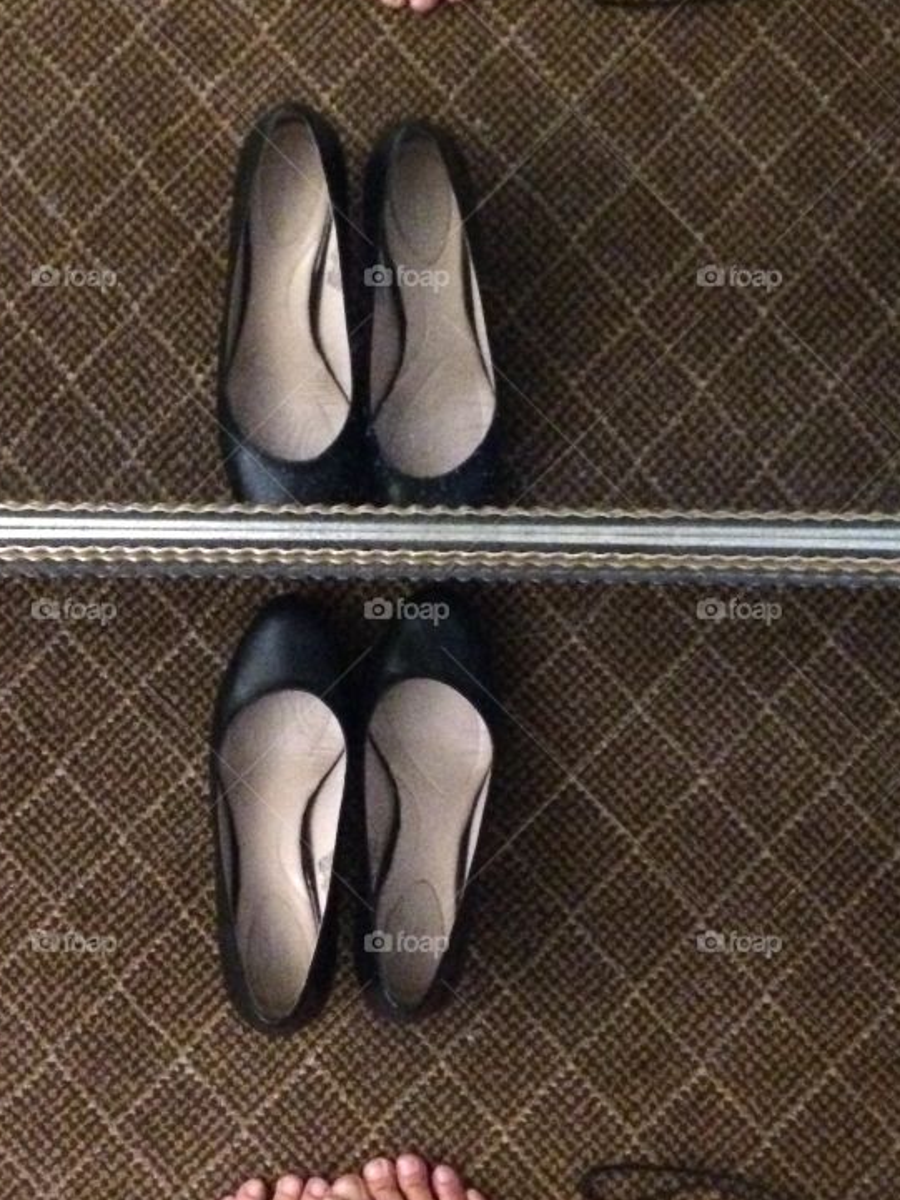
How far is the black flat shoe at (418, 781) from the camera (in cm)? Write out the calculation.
Edge pixels: (429, 595), (424, 1013)
Real size across the line of sight ≈ 28.7 cm
Size in the image = √((429 - 424)² + (1013 - 595)²) = 418 px
Focal length ≈ 1570 px
Depth = focal length × real size / size in the image = 1570 × 28.7 / 418 = 107.8 cm
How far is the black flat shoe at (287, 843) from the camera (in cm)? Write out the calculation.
Edge pixels: (278, 598), (278, 1034)
Real size across the line of sight ≈ 29.9 cm
Size in the image = 1034 - 598 = 436 px
Depth = focal length × real size / size in the image = 1570 × 29.9 / 436 = 107.7 cm
